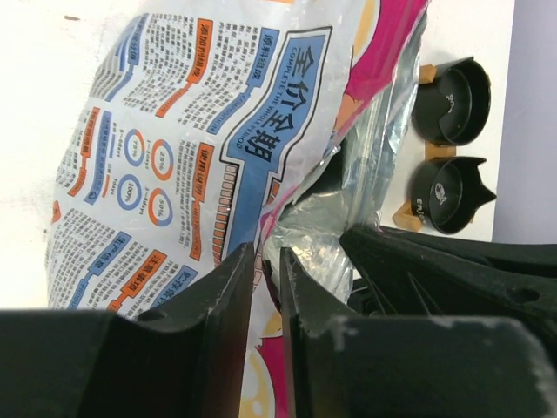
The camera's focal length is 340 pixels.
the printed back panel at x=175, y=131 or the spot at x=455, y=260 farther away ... the printed back panel at x=175, y=131
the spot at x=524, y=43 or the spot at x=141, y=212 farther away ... the spot at x=524, y=43
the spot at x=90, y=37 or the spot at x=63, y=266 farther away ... the spot at x=90, y=37
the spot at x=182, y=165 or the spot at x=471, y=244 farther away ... the spot at x=182, y=165
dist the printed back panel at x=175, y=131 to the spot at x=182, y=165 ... 23 mm
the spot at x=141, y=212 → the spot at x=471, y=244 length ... 183 mm
